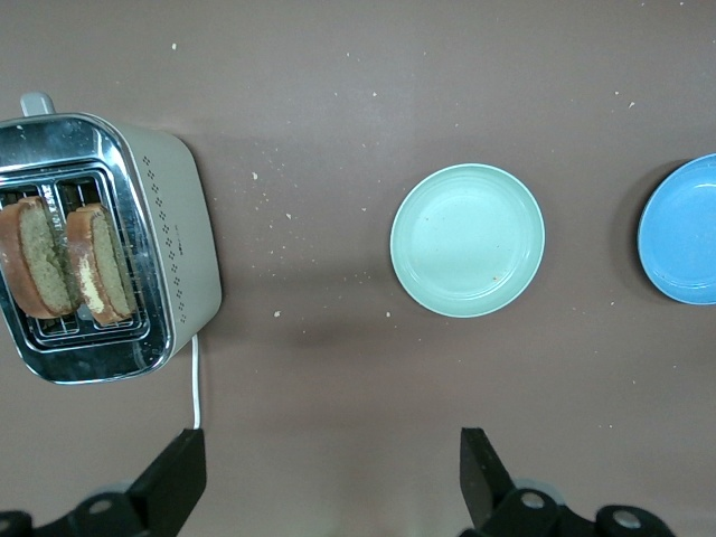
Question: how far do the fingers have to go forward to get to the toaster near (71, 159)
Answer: about 8.6 inches

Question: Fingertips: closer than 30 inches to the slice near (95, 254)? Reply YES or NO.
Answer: YES

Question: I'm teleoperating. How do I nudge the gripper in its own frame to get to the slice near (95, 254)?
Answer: 8.1 inches to the left, 2.4 inches up, 7.6 inches forward

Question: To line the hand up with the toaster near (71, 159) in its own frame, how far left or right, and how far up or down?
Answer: 9.5 inches to the left, 5.6 inches up

